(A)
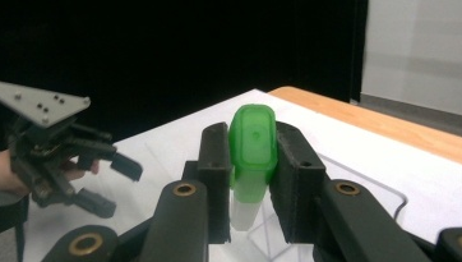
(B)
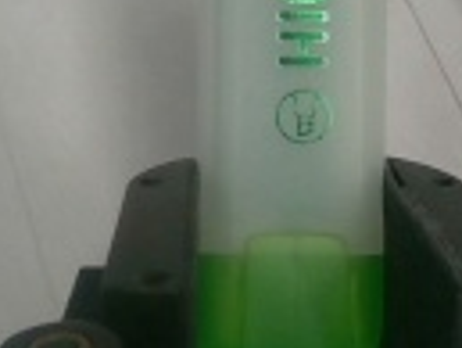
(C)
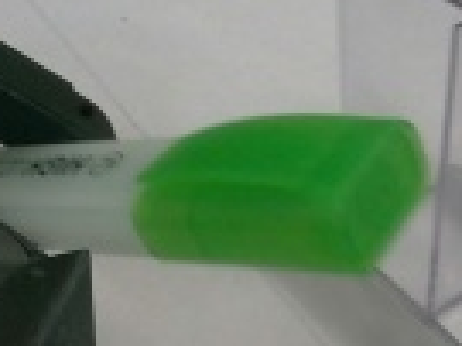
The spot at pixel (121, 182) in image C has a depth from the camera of 12.4 cm.
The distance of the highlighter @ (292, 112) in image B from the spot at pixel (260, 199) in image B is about 1.0 cm.
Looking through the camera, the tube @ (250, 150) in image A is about 9.1 cm away.
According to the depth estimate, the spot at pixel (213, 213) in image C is 10.8 cm from the camera.
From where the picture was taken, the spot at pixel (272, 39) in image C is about 33.7 cm away.
